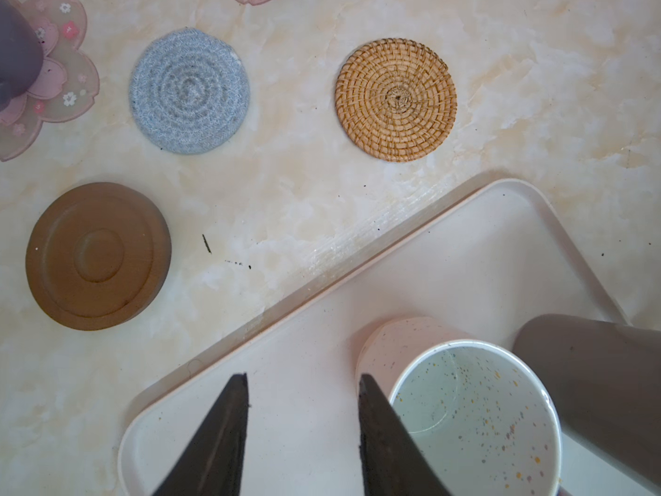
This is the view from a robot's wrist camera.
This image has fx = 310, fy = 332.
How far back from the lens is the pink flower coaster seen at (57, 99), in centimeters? 27.8 cm.
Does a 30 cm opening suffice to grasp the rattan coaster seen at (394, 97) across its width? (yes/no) Yes.
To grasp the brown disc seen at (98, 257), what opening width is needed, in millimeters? 112 mm.
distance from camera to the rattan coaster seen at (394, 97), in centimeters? 27.7 cm.
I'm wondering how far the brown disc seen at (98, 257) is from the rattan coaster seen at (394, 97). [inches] 10.9 in.
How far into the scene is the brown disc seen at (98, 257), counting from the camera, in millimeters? 252 mm.
